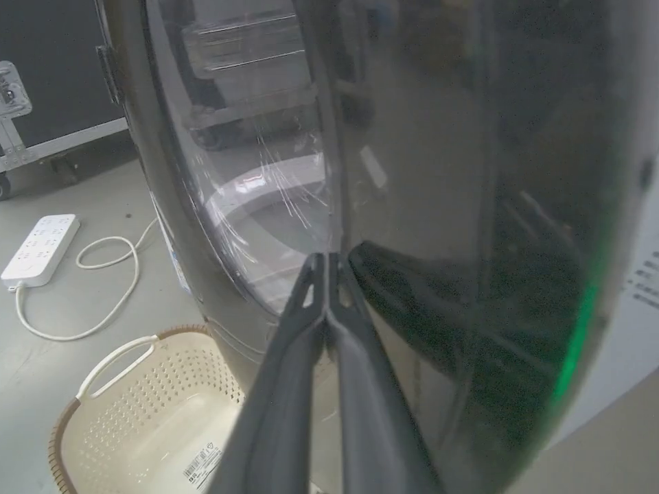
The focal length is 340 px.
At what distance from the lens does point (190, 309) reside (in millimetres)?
702

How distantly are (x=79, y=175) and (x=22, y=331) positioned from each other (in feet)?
2.12

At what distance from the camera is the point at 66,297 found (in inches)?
27.94

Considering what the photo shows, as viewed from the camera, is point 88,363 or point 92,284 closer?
point 88,363

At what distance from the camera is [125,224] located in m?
0.92

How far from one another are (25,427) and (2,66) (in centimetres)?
81.2

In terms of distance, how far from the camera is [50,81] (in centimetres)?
82.7

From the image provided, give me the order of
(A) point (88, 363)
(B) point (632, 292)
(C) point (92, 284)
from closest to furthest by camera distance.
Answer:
(B) point (632, 292) → (A) point (88, 363) → (C) point (92, 284)

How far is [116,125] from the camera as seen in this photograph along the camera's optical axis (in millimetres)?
998

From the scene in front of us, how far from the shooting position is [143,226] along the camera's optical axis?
911 mm

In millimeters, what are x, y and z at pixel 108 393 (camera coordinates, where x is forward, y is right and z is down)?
(436, -300, 199)

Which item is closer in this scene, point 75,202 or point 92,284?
point 92,284

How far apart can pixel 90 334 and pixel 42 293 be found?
19.5cm

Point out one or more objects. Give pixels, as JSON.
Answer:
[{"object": "washing machine door", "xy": [464, 206]}]

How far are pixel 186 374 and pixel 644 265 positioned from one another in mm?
579

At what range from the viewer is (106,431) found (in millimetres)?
445

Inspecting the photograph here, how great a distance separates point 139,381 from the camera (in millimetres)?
476

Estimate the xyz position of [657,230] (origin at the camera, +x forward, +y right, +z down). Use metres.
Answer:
(0.163, 0.161, -0.008)
